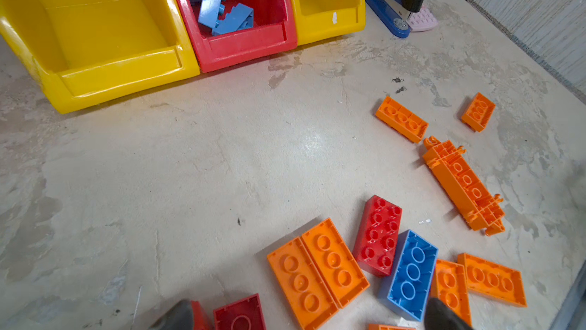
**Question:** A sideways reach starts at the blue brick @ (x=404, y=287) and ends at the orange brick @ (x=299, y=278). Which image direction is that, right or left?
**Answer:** left

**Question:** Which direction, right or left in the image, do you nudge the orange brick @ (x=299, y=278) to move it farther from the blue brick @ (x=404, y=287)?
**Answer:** left

